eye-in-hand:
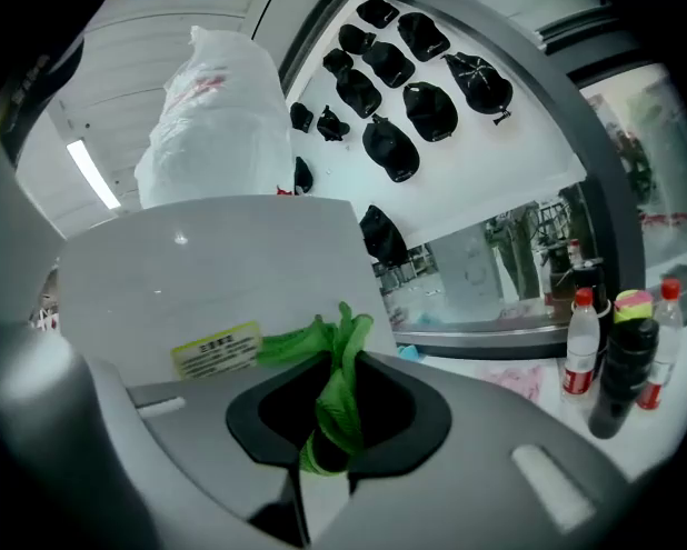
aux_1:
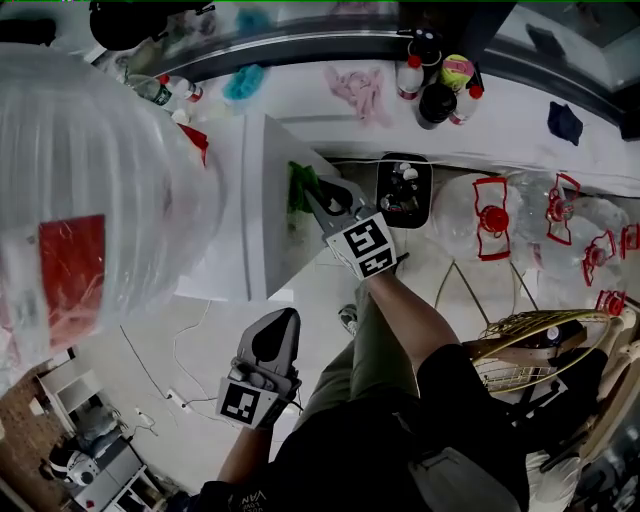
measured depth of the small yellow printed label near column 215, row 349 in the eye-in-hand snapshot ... 0.083 meters
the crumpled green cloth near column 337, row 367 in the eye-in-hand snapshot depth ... 0.098 meters
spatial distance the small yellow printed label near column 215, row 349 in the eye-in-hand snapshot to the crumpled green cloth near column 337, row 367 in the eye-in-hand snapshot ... 0.077 meters
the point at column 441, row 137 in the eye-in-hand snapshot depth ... 0.356 meters
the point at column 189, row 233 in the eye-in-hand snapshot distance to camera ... 0.085 meters
